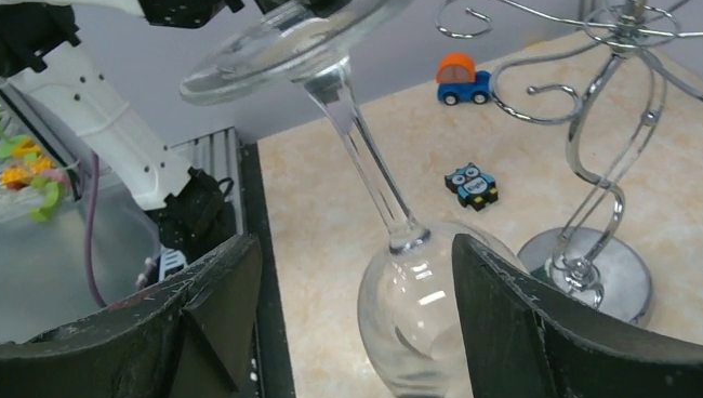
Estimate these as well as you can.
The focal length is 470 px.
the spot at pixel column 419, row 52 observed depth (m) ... 0.874
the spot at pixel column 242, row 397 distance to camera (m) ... 0.530
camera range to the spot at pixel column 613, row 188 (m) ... 0.415
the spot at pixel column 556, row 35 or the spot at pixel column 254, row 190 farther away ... spot at pixel column 556, row 35
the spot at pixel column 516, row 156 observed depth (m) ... 0.679
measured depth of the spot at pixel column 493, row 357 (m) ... 0.104
